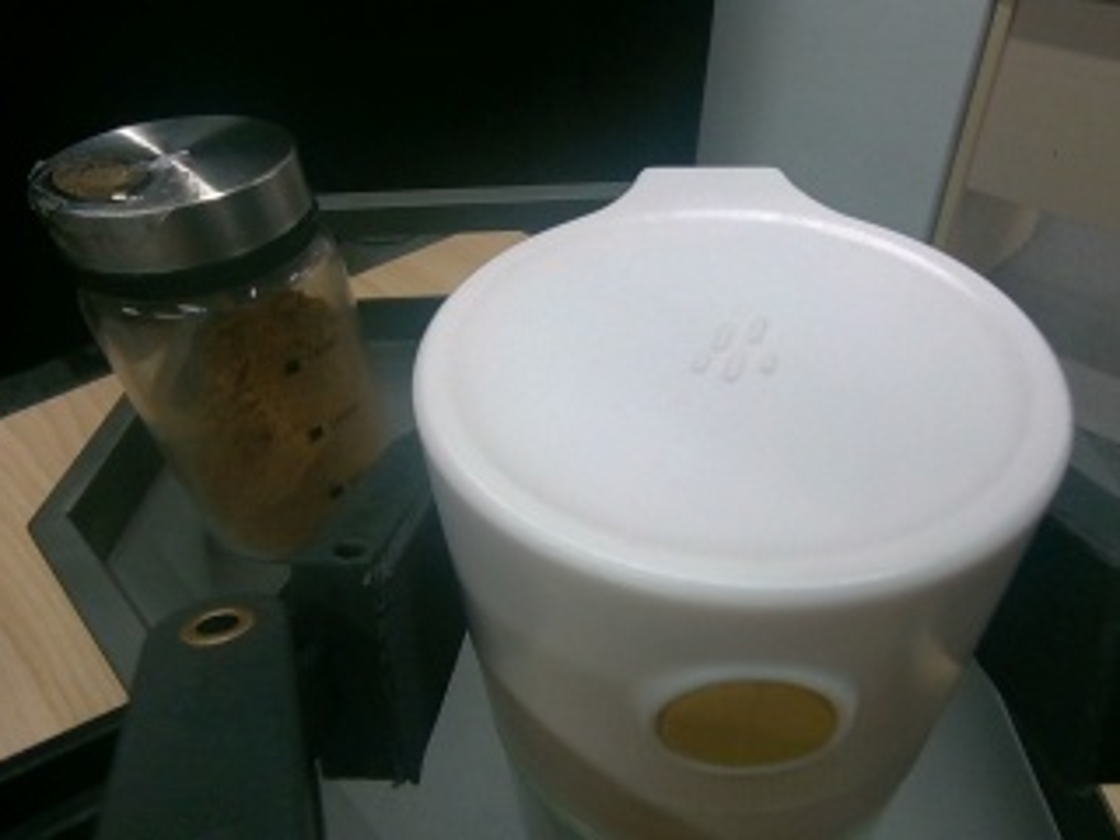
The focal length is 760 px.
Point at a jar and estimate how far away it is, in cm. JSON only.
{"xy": [173, 201], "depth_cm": 15.2}
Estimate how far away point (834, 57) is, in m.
1.509
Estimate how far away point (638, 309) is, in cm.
6.9
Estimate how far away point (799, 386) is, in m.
0.062
